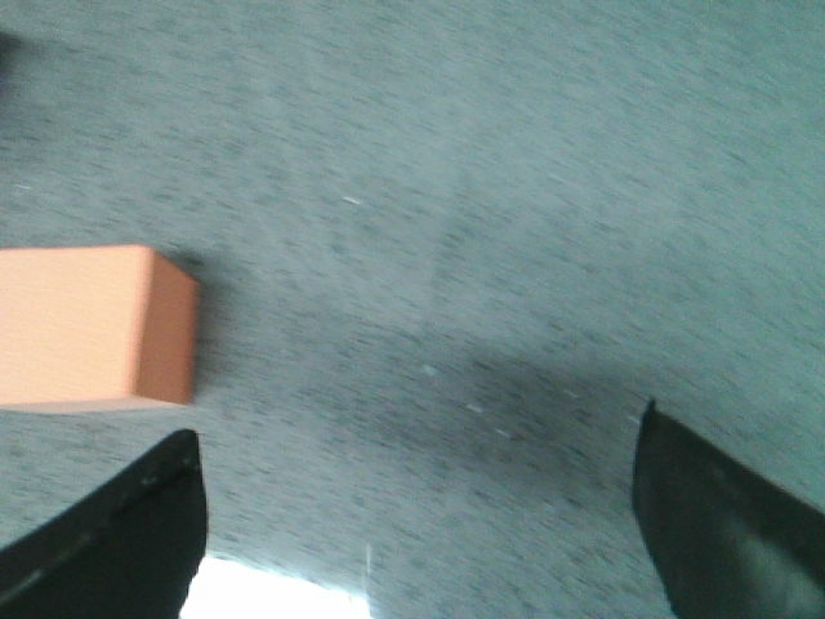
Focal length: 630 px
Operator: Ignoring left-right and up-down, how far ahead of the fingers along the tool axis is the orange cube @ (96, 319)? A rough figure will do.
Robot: Still 12 cm.
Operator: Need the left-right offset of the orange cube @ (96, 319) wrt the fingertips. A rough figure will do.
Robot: From here, 12 cm to the left.
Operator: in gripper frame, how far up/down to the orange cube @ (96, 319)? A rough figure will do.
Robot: Shift 2 cm down.
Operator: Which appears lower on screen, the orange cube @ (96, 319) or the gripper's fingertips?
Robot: In the camera image, the gripper's fingertips appear lower than the orange cube @ (96, 319).
